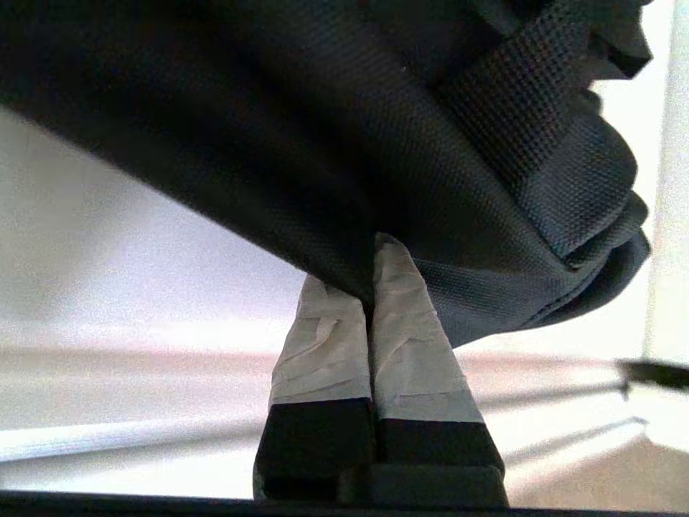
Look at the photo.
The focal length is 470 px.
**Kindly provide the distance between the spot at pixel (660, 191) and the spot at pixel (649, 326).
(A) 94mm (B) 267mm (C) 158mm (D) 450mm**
C

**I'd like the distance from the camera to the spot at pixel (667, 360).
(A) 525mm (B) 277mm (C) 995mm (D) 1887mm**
A

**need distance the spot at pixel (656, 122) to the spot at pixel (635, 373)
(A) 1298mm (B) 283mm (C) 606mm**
B

